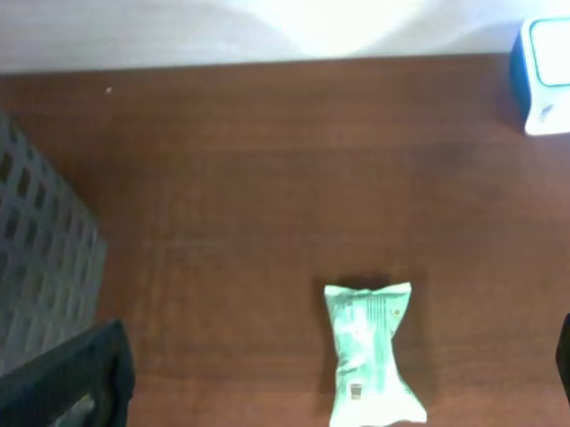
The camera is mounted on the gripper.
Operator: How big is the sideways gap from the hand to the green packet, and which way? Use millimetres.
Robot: right 26 mm
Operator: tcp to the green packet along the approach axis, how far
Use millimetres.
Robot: about 190 mm
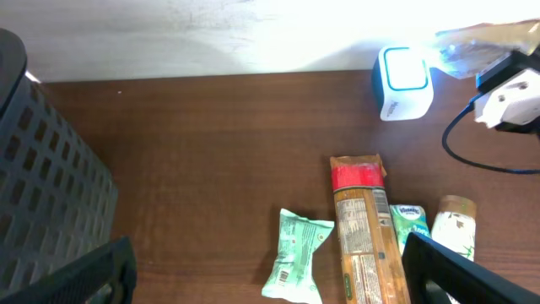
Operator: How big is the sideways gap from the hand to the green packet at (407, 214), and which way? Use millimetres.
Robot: right 213 mm
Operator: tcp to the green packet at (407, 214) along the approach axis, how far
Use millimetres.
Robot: about 269 mm
